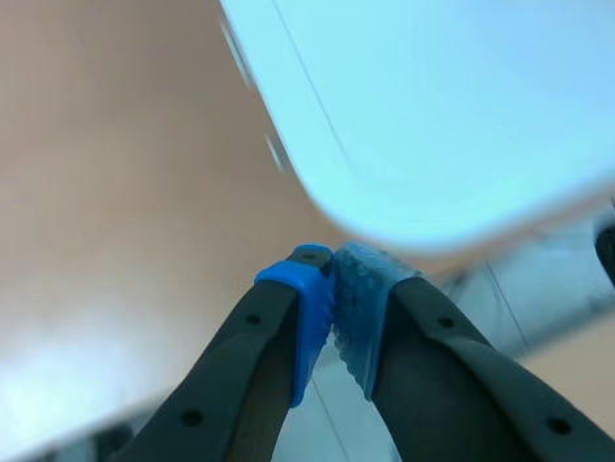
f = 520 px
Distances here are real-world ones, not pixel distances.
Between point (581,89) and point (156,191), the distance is 35.8 centimetres.
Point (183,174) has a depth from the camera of 46.9 centimetres.
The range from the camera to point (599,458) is 6.2 centimetres.
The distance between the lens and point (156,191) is 47.1 centimetres.
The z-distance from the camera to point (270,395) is 9.0 centimetres.
